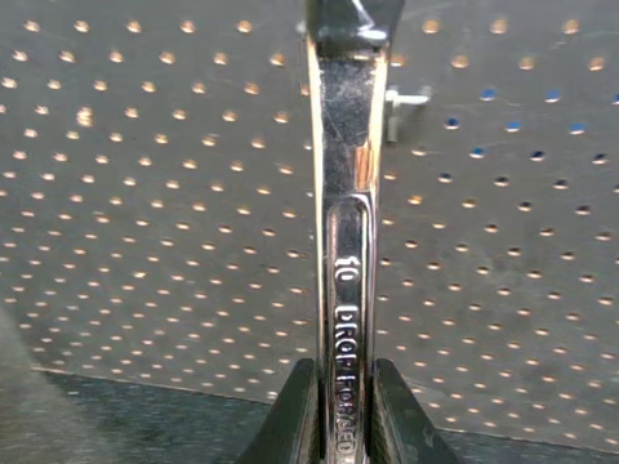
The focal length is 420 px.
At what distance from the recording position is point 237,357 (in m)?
0.301

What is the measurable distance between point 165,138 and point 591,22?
194mm

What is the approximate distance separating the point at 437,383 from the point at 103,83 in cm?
26.1

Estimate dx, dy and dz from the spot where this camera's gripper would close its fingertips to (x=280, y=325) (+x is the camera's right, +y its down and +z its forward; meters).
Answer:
(-0.025, 0.025, 0.177)

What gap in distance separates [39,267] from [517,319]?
31.0cm

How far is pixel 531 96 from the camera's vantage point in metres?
0.167

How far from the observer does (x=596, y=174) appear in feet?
0.582

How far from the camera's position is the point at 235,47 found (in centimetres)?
18.5

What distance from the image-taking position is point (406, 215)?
0.210 m

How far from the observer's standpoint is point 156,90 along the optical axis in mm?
205

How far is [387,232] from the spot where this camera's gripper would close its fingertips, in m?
0.131

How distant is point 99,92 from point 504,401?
299mm

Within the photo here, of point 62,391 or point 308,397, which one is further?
point 62,391

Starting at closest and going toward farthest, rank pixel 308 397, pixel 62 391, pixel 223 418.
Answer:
pixel 308 397 < pixel 223 418 < pixel 62 391

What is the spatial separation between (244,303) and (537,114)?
19.5cm

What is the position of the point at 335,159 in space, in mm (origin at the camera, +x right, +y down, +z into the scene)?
(5, -13, 74)

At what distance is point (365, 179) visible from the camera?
0.247ft

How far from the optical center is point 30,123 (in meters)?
0.232

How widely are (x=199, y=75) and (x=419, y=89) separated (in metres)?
0.101

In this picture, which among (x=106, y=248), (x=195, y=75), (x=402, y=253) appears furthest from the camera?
(x=106, y=248)

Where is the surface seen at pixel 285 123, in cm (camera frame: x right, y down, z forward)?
(-1.1, -5.1, 19.8)

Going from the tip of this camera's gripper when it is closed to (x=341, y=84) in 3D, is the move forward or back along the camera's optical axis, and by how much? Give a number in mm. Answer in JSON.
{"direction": "back", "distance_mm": 26}

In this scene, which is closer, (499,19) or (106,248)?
(499,19)

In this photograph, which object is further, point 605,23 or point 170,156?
point 170,156

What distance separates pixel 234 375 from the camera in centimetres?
31.4

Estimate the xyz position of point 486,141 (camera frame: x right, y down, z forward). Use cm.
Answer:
(7.9, -4.0, 18.1)

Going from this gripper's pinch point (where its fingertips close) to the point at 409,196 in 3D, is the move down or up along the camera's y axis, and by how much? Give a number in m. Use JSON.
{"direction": "up", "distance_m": 0.054}
